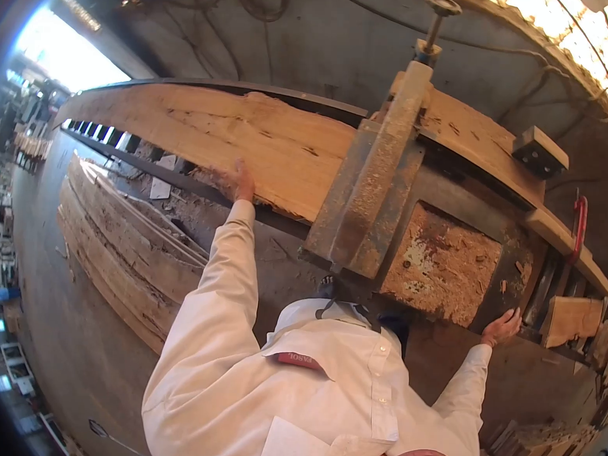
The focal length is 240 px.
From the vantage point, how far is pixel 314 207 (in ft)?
1.887

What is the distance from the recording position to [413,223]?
0.586 m

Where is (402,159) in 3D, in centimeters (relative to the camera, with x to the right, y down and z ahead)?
(24.1, -17.4, 54.2)

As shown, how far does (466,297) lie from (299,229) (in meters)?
0.509

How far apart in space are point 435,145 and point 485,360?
1.935 feet

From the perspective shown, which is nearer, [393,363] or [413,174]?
[393,363]

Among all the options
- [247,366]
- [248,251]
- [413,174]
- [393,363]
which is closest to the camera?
[247,366]

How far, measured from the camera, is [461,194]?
57.4 centimetres

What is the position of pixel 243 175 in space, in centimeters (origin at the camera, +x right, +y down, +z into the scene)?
(-15.7, -13.6, 59.0)

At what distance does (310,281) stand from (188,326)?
1291mm

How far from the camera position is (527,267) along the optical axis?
1.627ft

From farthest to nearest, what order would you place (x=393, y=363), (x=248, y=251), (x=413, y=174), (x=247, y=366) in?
(x=413, y=174) → (x=248, y=251) → (x=393, y=363) → (x=247, y=366)

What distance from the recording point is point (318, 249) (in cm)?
55.8

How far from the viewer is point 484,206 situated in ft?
1.833

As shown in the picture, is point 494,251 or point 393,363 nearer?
point 393,363

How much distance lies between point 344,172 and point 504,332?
2.122ft

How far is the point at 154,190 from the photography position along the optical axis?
1900 mm

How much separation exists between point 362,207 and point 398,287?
0.313 metres

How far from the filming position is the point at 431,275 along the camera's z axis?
569 mm

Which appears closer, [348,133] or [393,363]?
[393,363]

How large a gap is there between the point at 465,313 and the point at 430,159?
45.3 cm

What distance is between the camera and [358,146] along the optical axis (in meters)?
0.574

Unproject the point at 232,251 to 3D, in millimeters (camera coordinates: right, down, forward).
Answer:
(-141, 45, 453)
